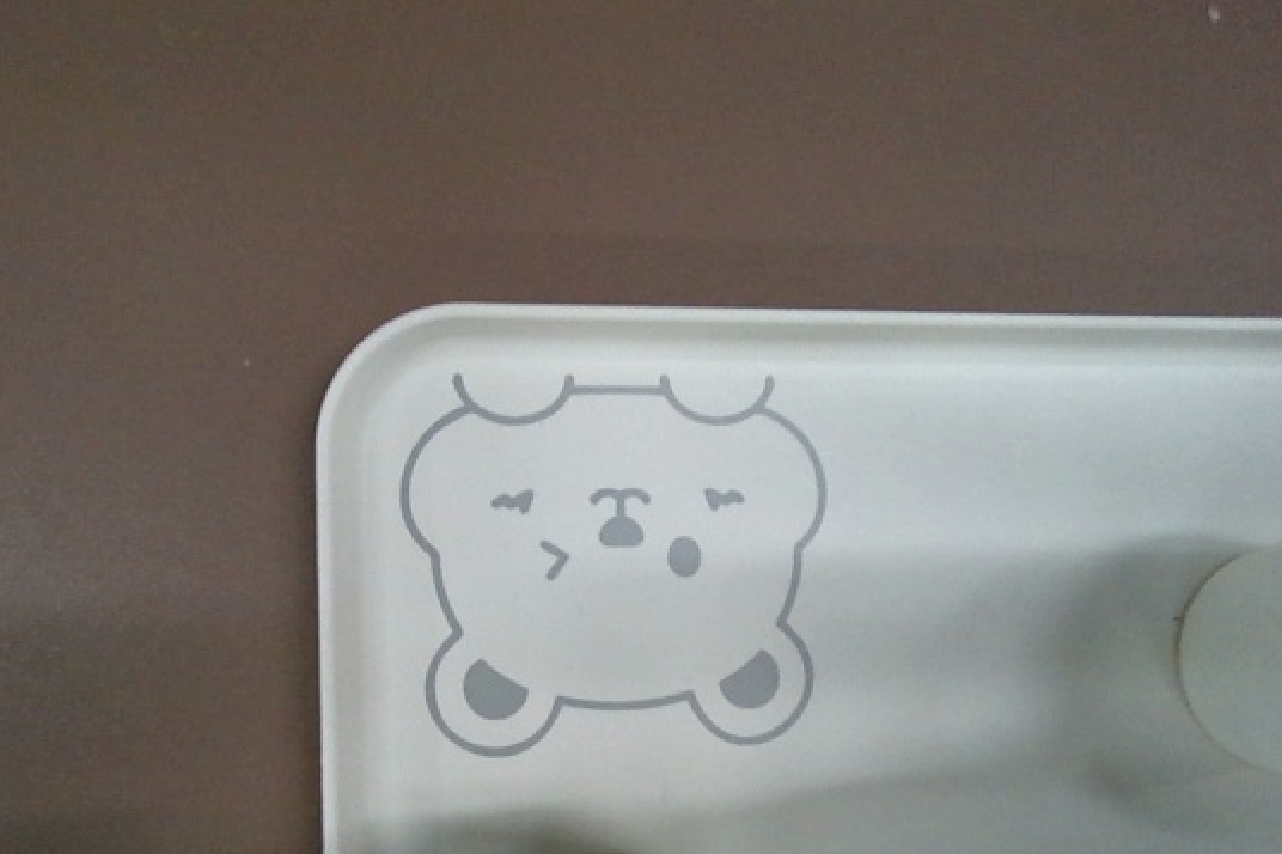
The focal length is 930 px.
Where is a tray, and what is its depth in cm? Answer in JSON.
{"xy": [699, 589], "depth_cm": 22.6}
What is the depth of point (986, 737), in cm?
23.4
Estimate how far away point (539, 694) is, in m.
0.220
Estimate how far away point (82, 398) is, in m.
0.213
